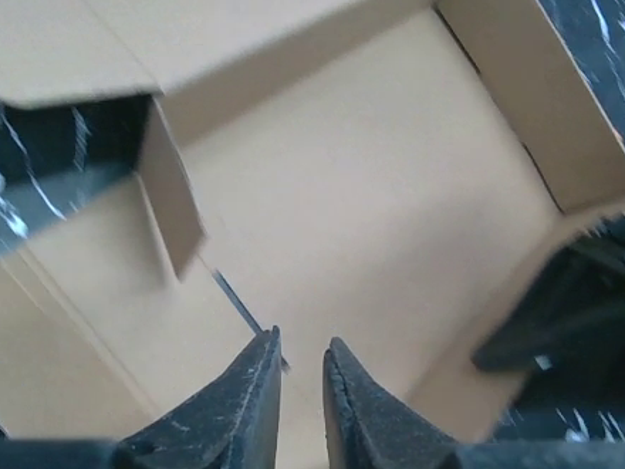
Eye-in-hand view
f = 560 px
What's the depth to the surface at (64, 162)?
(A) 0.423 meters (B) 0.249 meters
B
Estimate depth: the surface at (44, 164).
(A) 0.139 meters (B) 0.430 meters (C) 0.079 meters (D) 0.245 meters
D
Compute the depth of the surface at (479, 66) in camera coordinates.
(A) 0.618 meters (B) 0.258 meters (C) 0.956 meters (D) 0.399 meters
D
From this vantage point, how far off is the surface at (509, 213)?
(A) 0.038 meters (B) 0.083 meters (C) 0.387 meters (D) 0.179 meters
C
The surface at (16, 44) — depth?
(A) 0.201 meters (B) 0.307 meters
A
